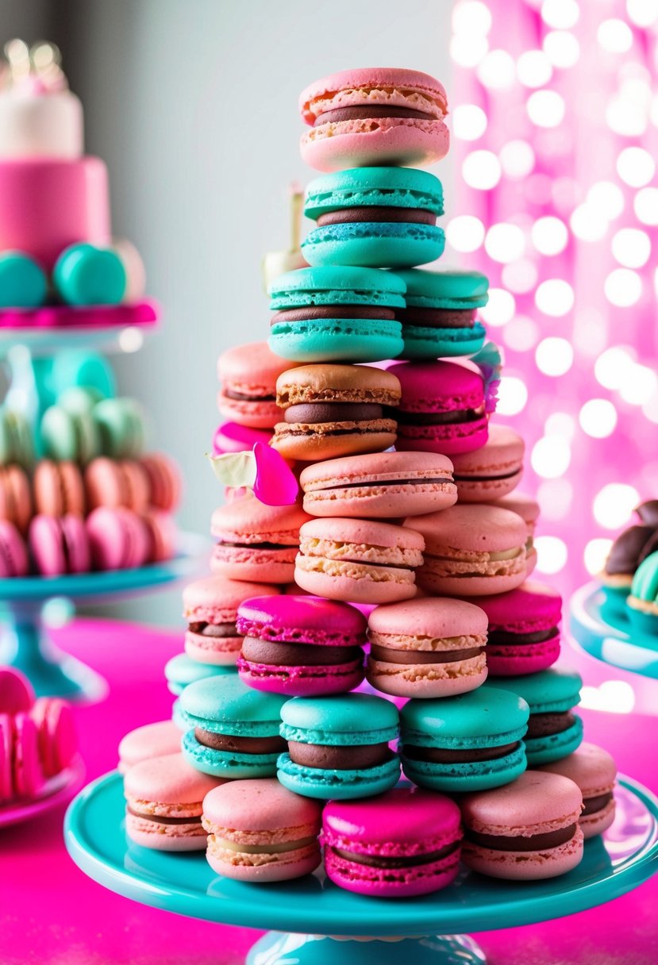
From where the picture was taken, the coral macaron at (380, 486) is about 57.9 cm away.
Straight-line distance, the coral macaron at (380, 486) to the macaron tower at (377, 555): 2.2 cm.
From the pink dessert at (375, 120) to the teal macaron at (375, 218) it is 3.2 cm.
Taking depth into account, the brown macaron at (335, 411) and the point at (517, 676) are 11.4 cm apart.
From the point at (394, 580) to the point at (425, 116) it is 15.4 cm.
